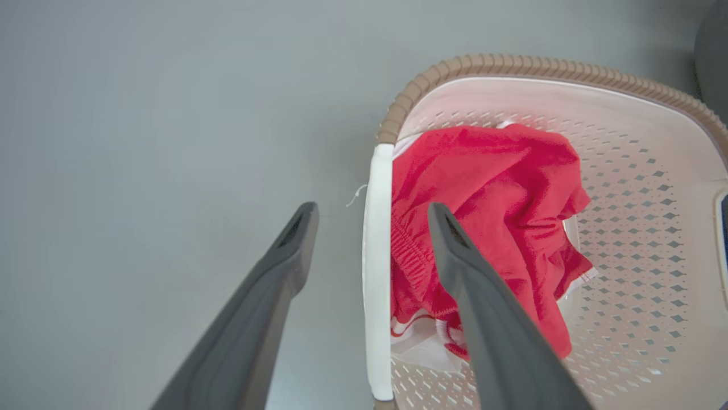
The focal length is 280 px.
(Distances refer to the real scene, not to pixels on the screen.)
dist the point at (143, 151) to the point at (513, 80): 28.5 cm
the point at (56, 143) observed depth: 21.7 cm
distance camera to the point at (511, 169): 18.6 cm
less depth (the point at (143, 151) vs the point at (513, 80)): the point at (513, 80)
